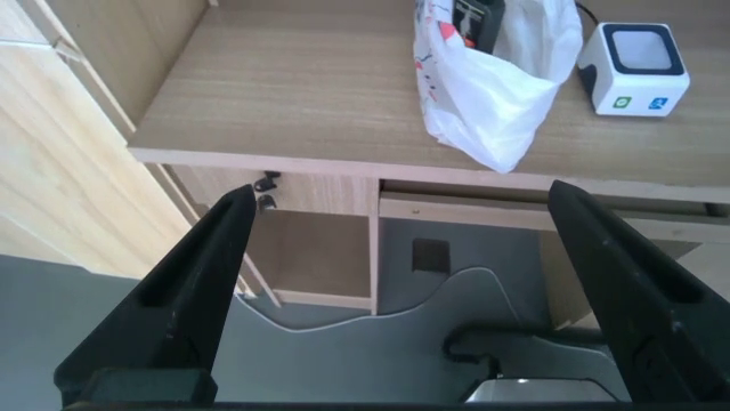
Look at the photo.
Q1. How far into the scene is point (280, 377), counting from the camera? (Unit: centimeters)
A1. It's 96.5 cm away.

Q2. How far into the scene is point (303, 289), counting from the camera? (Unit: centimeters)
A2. It's 96.3 cm away.

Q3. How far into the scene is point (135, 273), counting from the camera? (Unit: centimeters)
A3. It's 98.4 cm away.

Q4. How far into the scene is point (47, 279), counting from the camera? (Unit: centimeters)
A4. It's 113.9 cm away.

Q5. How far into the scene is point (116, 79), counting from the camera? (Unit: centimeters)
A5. It's 47.6 cm away.

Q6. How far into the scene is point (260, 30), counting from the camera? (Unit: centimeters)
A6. It's 59.5 cm away.

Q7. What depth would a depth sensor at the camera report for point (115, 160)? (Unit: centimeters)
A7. It's about 56.0 cm away.

